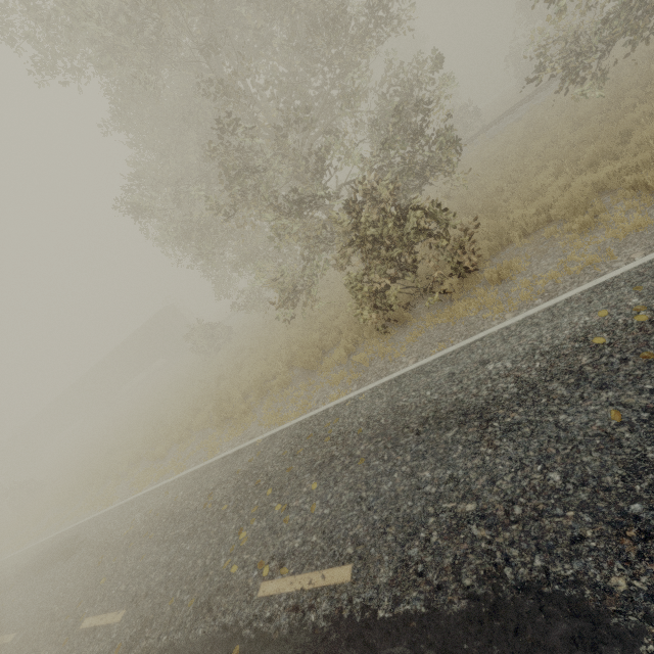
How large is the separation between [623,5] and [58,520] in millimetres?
28337

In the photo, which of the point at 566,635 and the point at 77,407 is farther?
the point at 77,407

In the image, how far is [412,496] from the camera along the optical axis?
161 inches

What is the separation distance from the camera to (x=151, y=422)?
1861 centimetres

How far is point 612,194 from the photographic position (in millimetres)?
7266

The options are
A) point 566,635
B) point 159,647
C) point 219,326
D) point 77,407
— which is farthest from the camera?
point 77,407

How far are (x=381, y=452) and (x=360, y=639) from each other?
224 centimetres

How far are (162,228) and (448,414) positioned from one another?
506 inches

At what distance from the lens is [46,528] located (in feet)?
50.5

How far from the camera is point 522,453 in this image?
3.65 metres

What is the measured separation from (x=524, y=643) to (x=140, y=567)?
7.44 meters

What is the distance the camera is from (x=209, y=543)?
600 cm

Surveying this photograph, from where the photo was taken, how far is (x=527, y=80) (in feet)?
36.4

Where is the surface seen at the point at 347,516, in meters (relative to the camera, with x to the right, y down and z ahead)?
(0.29, 2.60, 4.48)

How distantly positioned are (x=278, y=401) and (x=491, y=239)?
25.4ft

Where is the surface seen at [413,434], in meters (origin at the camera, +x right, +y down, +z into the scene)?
(1.31, 1.63, 4.95)

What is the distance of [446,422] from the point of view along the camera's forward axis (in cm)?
473

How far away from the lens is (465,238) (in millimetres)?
7500

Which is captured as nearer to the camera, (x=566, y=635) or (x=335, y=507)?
(x=566, y=635)

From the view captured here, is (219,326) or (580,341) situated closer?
(580,341)

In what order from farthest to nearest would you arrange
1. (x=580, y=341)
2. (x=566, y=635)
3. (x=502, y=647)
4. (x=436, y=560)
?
1. (x=580, y=341)
2. (x=436, y=560)
3. (x=502, y=647)
4. (x=566, y=635)

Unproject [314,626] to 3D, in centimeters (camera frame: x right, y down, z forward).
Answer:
(-14, 329, 359)
